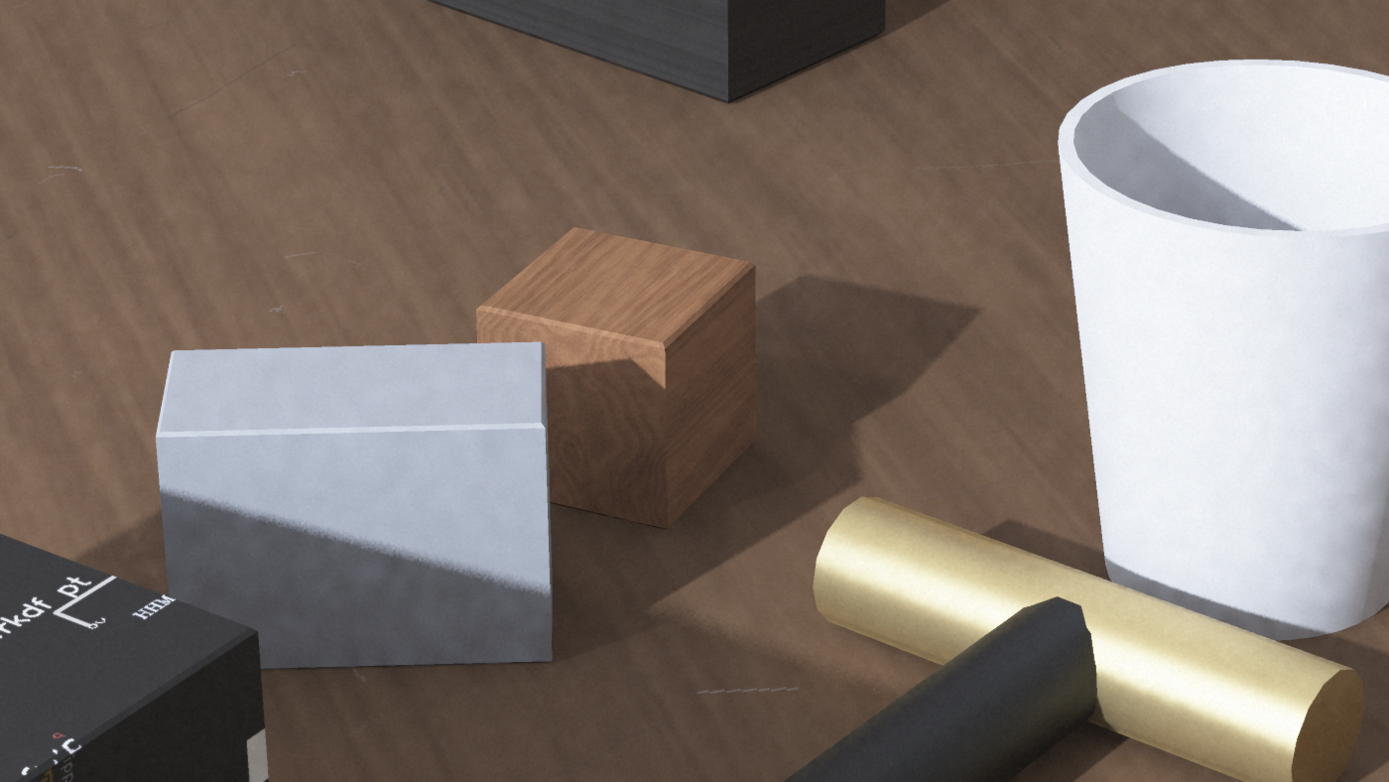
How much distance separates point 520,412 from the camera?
2.528ft

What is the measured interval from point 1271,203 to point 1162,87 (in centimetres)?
3.6

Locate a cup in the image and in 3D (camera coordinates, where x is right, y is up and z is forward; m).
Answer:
(1237, 335), at (0.104, 0.011, 0.756)

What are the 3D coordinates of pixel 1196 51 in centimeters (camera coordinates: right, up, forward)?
(13.6, 9.2, 107.0)

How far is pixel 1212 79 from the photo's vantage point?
815mm

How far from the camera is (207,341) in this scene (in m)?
0.920

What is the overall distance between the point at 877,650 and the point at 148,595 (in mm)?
214

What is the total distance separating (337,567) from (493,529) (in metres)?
0.032

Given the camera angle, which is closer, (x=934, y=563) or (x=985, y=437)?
(x=934, y=563)

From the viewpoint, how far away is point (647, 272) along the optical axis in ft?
2.783

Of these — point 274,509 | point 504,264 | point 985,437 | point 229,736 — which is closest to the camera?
point 229,736

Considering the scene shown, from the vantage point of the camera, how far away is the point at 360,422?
76.7cm

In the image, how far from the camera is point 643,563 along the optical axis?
827 mm

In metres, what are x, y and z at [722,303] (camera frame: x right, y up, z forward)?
(0.006, 0.019, 0.841)

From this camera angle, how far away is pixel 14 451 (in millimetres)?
873

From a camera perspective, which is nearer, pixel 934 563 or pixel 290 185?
pixel 934 563

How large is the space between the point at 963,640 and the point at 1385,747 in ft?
0.274

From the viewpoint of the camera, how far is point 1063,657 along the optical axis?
0.748 m
